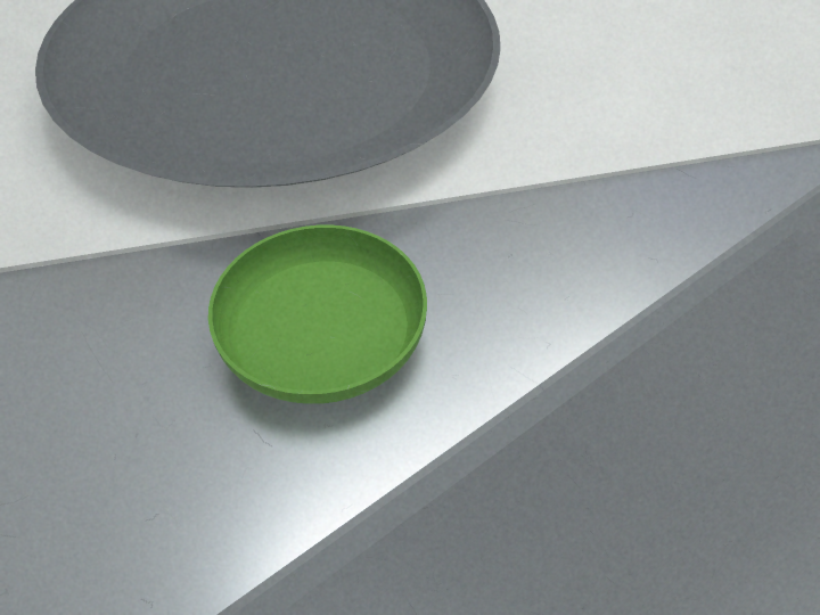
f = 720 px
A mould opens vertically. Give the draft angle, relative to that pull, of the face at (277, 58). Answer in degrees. 90 degrees
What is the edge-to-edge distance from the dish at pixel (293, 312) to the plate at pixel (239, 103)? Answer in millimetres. 18mm
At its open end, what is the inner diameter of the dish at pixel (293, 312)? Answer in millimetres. 71mm
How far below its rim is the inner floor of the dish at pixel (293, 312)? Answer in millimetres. 13mm
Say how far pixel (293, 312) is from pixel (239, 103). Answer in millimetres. 125mm
